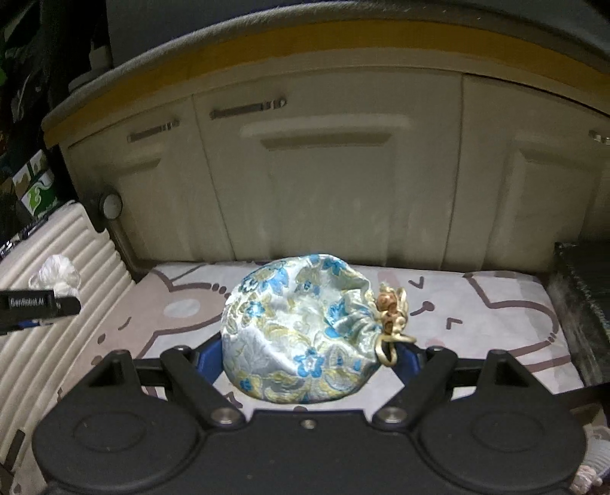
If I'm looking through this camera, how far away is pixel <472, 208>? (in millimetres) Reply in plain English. The camera sees pixel <472, 208> at a depth of 340 millimetres.
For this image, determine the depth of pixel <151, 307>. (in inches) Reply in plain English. Looking through the camera, pixel <151, 307> is about 16.3 inches away.
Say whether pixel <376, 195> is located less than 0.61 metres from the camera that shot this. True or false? true
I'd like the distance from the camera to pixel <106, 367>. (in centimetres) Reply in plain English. Pixel <106, 367> has a depth from the camera of 6.8 centimetres.
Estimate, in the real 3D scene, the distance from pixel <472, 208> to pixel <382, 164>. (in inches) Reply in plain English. The distance of pixel <472, 208> from pixel <382, 164> is about 5.6 inches.
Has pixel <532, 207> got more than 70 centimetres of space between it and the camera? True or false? false
